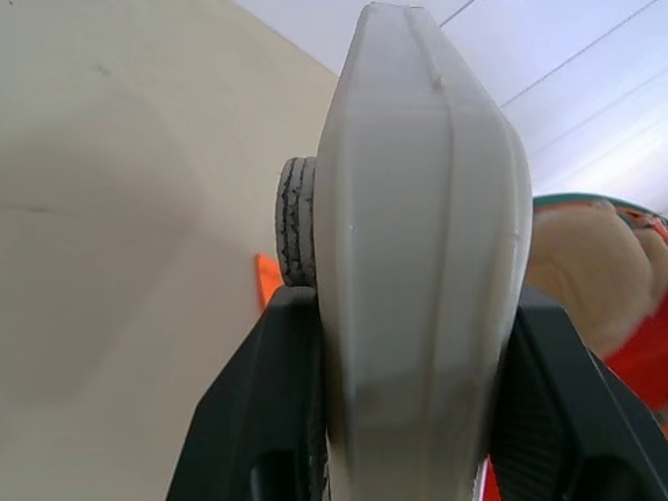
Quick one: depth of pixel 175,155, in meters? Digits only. 0.358
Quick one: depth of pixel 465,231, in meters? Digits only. 0.064
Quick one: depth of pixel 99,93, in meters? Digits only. 0.337
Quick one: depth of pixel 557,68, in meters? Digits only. 0.794
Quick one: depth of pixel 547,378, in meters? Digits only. 0.061
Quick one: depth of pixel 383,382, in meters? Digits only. 0.070
